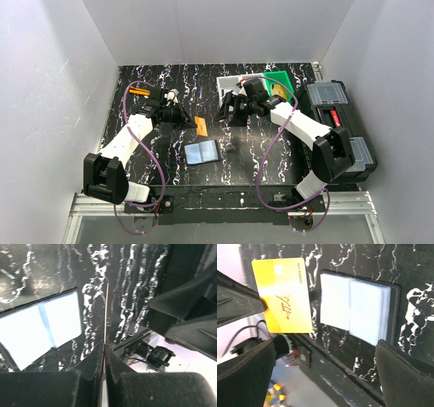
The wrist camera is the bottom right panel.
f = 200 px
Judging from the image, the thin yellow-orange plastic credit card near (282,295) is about 3 in long.
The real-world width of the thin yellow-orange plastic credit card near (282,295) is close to 2 in.
